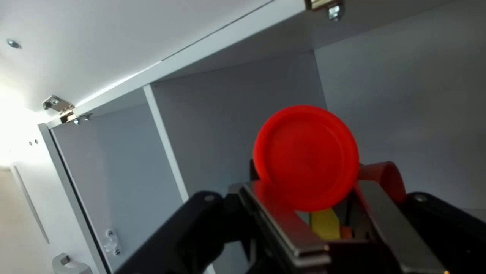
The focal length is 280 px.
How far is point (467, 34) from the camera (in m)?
0.290
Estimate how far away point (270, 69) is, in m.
0.303
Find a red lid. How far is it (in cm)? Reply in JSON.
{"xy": [306, 160], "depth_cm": 12.9}
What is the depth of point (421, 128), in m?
0.343
